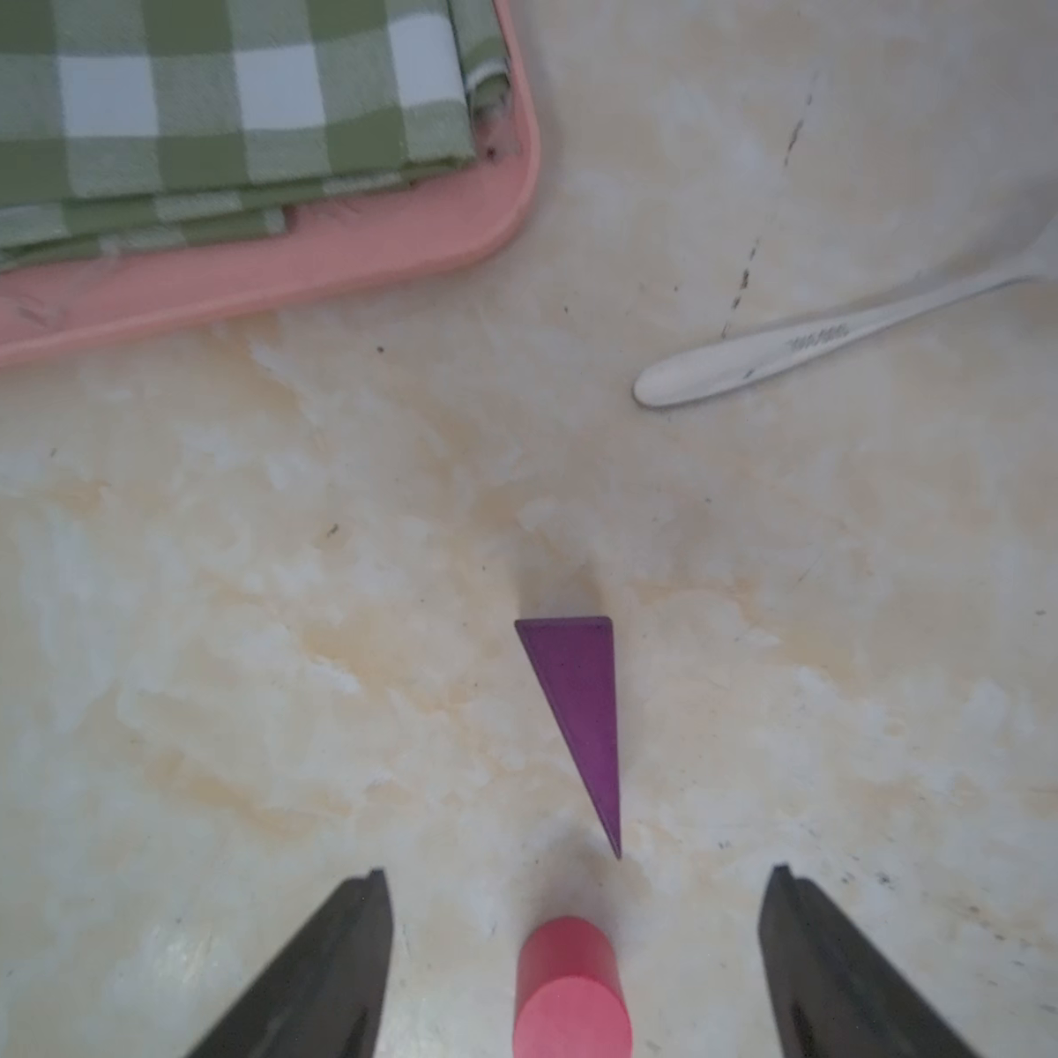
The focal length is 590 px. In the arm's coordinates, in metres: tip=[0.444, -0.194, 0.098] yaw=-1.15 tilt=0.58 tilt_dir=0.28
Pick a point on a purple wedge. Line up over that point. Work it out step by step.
Purple wedge: pixel (575, 713)
Spot straight below the gripper: (534, 770)
Gap right in the picture: about 0.010 m
Gap up in the picture: about 0.020 m
Picture right, in the arm's axes = (cos(yaw), sin(yaw)) = (cos(-1.15), sin(-1.15)) = (0.408, -0.913)
Picture up, in the arm's axes = (-sin(yaw), cos(yaw)) = (0.913, 0.408)
Move = gap right * picture right + gap up * picture up = 0.010 * (0.408, -0.913) + 0.020 * (0.913, 0.408) = (0.022, -0.001) m
Target = tip + move = (0.444, -0.194) + (0.022, -0.001) = (0.466, -0.195) m
Length of the move = sqrt(0.022^2 + (-0.001)^2) = 0.022 m
Already lined up (within 0.02 m)? 0.022 >= 0.02, so no
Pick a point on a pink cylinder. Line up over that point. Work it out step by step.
Pink cylinder: pixel (571, 990)
Spot straight below the gripper: (534, 770)
Gap right in the picture: about 0.008 m
Gap up in the picture: about -0.043 m
Picture right, in the arm's axes = (cos(yaw), sin(yaw)) = (cos(-1.15), sin(-1.15)) = (0.408, -0.913)
Picture up, in the arm's axes = (-sin(yaw), cos(yaw)) = (0.913, 0.408)
Move = gap right * picture right + gap up * picture up = 0.008 * (0.408, -0.913) + (-0.043) * (0.913, 0.408) = (-0.036, -0.025) m
Target = tip + move = (0.444, -0.194) + (-0.036, -0.025) = (0.408, -0.219) m
Length of the move = sqrt((-0.036)^2 + (-0.025)^2) = 0.044 m
Already lined up (within 0.02 m)? 0.044 >= 0.02, so no
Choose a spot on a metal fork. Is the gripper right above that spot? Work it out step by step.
Metal fork: pixel (882, 313)
Spot straight below the gripper: (534, 770)
Gap right in the picture: about 0.112 m
Gap up in the picture: about 0.134 m
Picture right, in the arm's axes = (cos(yaw), sin(yaw)) = (cos(-1.15), sin(-1.15)) = (0.408, -0.913)
Picture up, in the arm's axes = (-sin(yaw), cos(yaw)) = (0.913, 0.408)
Move = gap right * picture right + gap up * picture up = 0.112 * (0.408, -0.913) + 0.134 * (0.913, 0.408) = (0.168, -0.048) m
Target = tip + move = (0.444, -0.194) + (0.168, -0.048) = (0.612, -0.242) m
Length of the move = sqrt(0.168^2 + (-0.048)^2) = 0.175 m
Lined up (within 0.02 m)? 0.175 >= 0.02, so no
